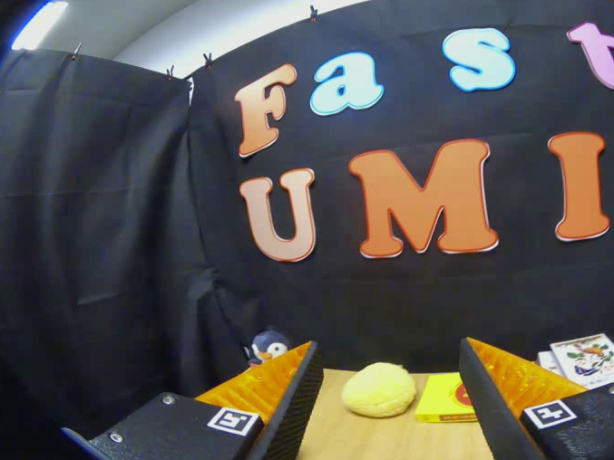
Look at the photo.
Of pixel (x=246, y=219) and the flat yellow box located at (x=445, y=410), the one farther from the camera is pixel (x=246, y=219).
From the camera, pixel (x=189, y=110) is more distant than pixel (x=306, y=333) by 0.366 m.
Measured from the camera, the closer of pixel (x=242, y=37) and pixel (x=589, y=182) is pixel (x=589, y=182).
The range from the camera to pixel (x=319, y=91) is 0.875 m.
The camera sees pixel (x=500, y=157) at a depth of 0.587 m.
The segment joining the flat yellow box located at (x=445, y=410) and pixel (x=589, y=182) has a length of 0.696 m.
The distance from pixel (x=246, y=219) to pixel (x=189, y=110) is 0.808 m.
